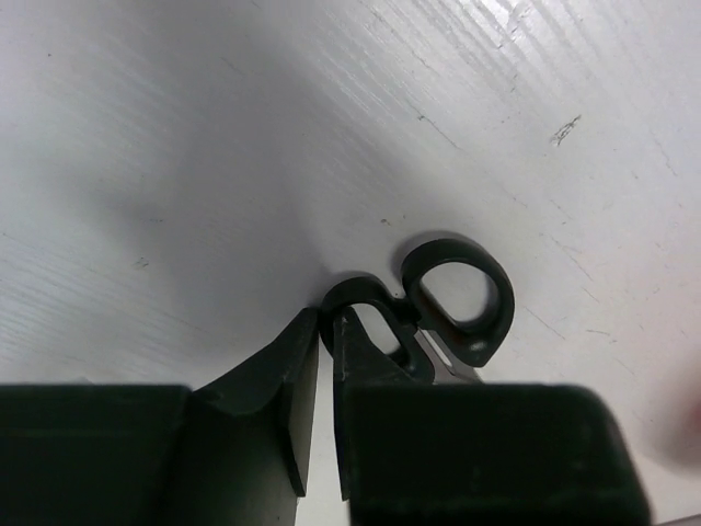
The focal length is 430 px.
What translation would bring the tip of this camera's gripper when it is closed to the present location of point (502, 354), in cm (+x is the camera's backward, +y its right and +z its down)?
(-1.5, 6.7, 1.7)

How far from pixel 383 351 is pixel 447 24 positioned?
0.104 metres

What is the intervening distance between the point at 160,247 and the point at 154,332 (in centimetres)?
3.8

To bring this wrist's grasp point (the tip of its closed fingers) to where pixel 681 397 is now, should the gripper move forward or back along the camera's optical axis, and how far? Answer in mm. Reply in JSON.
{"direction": "forward", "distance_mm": 41}

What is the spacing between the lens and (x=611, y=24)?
9.4cm

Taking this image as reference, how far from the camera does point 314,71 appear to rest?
97 millimetres

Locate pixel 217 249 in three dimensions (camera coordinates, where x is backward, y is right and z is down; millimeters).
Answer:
(-127, -37, -5)

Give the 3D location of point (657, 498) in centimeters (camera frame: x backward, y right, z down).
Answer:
(-26.1, 19.3, 14.1)

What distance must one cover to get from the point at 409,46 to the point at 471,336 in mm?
93

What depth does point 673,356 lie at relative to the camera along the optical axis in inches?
6.74

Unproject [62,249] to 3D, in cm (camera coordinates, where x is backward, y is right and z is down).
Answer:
(-12.4, -8.1, -0.5)

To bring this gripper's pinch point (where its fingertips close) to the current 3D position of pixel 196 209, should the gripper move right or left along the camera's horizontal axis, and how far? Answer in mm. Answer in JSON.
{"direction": "left", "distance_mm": 35}

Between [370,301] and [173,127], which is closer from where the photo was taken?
[173,127]

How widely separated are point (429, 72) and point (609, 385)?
0.158 metres

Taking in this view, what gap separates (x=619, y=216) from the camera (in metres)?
0.127

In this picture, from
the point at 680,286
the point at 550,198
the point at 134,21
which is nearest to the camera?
the point at 134,21

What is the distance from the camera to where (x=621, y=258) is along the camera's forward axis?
0.137 meters

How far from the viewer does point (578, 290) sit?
145 millimetres

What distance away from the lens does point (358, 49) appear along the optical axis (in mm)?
95

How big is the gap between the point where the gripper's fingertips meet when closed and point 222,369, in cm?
4.7

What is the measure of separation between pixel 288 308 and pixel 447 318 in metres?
0.053

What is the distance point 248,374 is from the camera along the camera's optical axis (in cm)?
8.6

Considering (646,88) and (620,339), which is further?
(620,339)

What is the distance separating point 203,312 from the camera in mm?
143

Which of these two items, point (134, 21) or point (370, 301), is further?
point (370, 301)

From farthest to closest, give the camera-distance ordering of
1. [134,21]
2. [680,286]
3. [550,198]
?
[680,286]
[550,198]
[134,21]

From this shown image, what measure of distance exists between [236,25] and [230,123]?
0.85 inches
